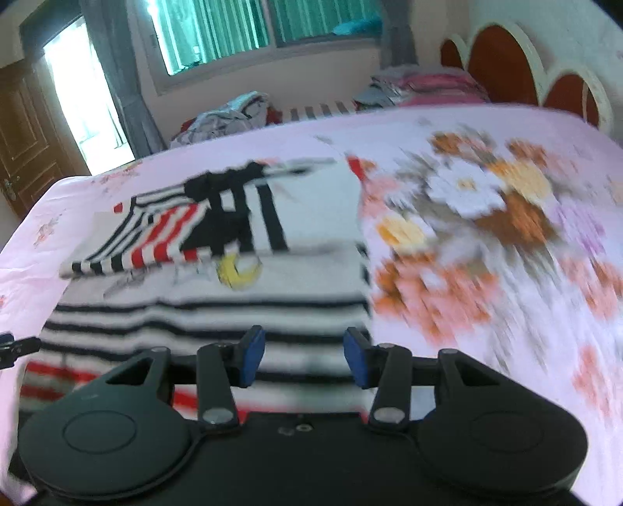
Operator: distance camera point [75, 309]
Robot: 30 cm.
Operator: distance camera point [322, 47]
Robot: 152 cm.
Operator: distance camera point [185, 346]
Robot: 24 cm.
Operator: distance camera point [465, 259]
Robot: 27 cm.
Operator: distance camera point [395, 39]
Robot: 140 cm.
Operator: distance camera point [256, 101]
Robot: 145 cm.
